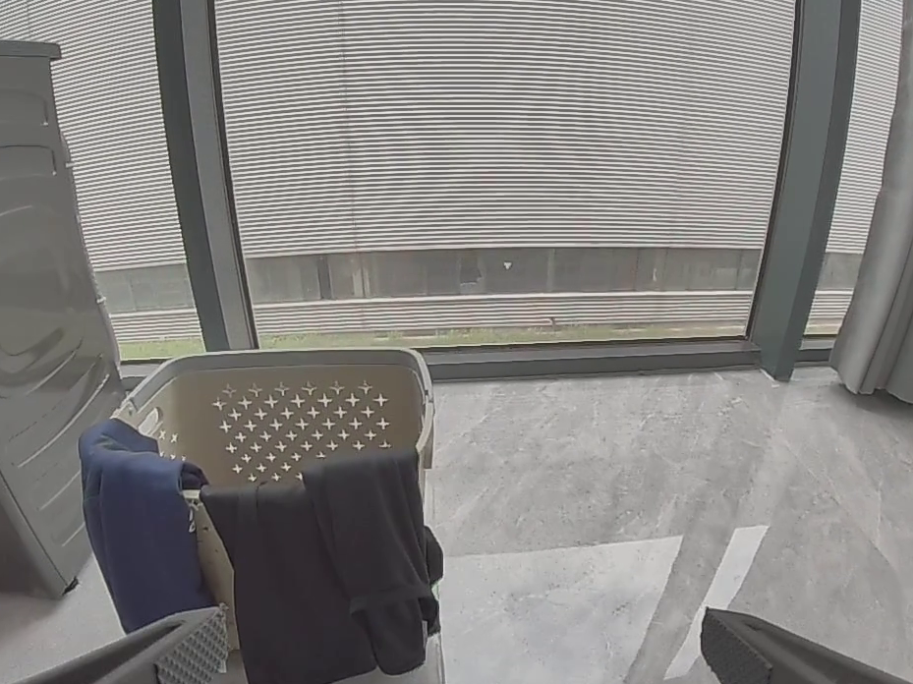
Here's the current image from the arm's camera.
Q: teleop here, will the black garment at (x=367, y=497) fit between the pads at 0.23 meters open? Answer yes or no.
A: Yes
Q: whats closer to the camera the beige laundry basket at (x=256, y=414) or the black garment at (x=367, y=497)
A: The black garment
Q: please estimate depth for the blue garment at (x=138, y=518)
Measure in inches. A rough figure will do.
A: 18 inches
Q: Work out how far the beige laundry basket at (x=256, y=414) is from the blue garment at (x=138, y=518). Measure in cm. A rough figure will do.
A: 29 centimeters
